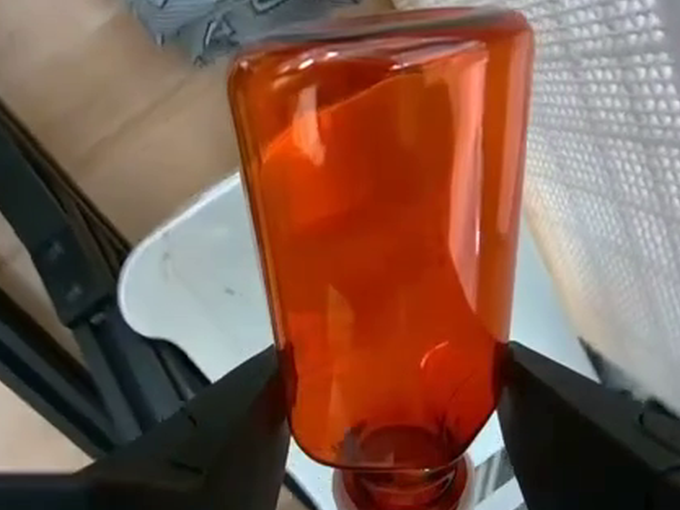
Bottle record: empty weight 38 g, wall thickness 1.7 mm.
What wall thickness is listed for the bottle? 1.7 mm
The red bottle at (384, 230): nearer than 7 cm to the end effector's fingertips? yep
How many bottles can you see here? Just one.
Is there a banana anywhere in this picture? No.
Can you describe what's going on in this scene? A see-through orange-red bottle is held between two black gripper fingers, with its neck toward the bottom of the view. Behind it are a smooth white surface, a light wood-toned surface and some black bars. A white mesh-like material fills the upper right, and something grey and patterned sits near the top left.
